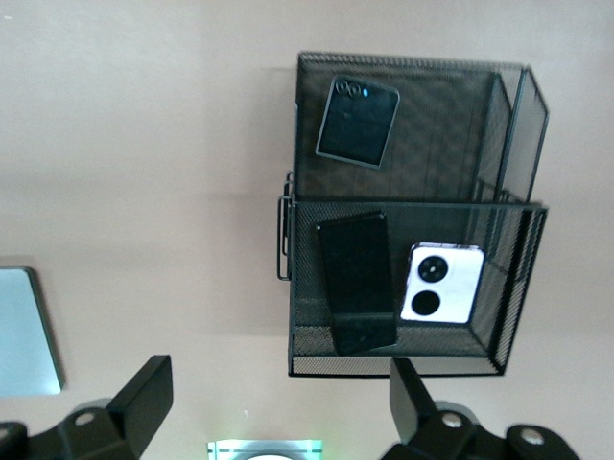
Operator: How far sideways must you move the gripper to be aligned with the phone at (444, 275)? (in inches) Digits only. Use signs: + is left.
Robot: -6.0
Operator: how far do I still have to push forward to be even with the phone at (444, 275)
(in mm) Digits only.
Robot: 218
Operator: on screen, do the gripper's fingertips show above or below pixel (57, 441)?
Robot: above
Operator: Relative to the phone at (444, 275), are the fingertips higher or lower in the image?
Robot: lower
